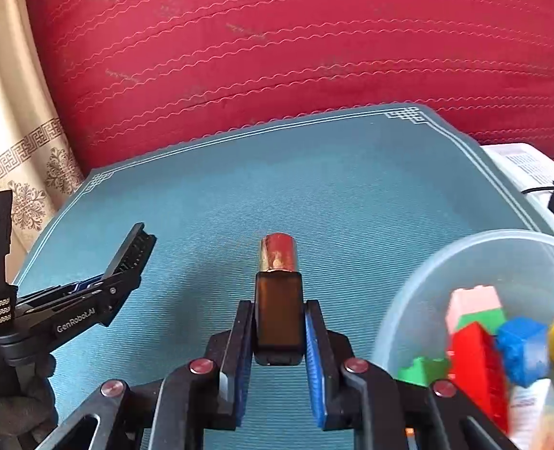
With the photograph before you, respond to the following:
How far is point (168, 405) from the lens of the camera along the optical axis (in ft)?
0.19

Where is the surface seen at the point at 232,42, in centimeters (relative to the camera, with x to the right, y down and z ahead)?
(-9.7, -39.6, 54.9)

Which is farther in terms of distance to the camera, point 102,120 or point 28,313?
point 102,120

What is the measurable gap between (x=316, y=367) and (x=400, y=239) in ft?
0.69

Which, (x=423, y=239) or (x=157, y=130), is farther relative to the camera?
(x=157, y=130)

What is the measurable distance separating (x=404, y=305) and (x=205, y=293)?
0.567ft

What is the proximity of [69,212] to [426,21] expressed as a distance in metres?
0.88

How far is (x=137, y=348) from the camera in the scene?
0.734 ft

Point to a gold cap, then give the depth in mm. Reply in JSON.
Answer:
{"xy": [278, 253], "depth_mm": 131}

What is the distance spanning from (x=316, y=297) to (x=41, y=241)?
515 millimetres

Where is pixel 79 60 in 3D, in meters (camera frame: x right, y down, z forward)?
(-0.496, -0.420, 0.538)

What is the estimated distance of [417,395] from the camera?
67 millimetres

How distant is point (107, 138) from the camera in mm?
648

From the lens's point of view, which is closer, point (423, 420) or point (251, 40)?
point (423, 420)

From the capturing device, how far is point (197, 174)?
45.7 cm

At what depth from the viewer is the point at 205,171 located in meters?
0.46

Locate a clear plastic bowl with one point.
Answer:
[465, 251]

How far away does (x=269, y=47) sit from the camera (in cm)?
55.6

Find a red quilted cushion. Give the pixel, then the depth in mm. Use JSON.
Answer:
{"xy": [292, 16], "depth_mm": 520}

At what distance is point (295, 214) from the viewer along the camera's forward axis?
0.32 m

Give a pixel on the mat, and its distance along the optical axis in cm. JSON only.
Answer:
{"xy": [355, 193], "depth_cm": 32.9}
